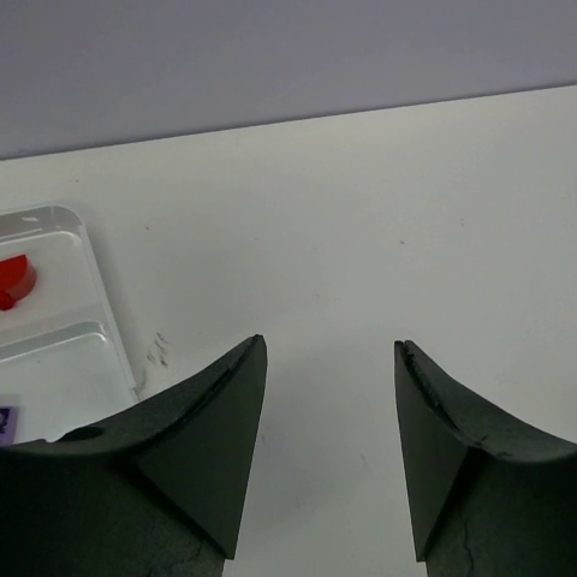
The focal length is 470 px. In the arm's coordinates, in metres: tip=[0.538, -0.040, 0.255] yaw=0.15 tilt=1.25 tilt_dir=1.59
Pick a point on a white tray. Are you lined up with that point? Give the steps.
White tray: at (48, 357)
Spot straight below the gripper: (224, 412)
Error right in the picture ≈ -0.122 m
Error up in the picture ≈ 0.030 m
Picture right, in the arm's axes = (cos(yaw), sin(yaw)) = (cos(0.15), sin(0.15)) = (0.989, 0.149)
Picture up, in the arm's axes = (-sin(yaw), cos(yaw)) = (-0.149, 0.989)
Move = error right · picture right + error up · picture up = -0.122 · (0.989, 0.149) + 0.030 · (-0.149, 0.989) = (-0.125, 0.011) m
New position = tip + move = (0.538, -0.040) + (-0.125, 0.011) = (0.413, -0.029) m
Distance to move = √((-0.125)² + 0.011²) = 0.125 m
Lined up (within 0.02 m)? 0.125 ≥ 0.02, so no
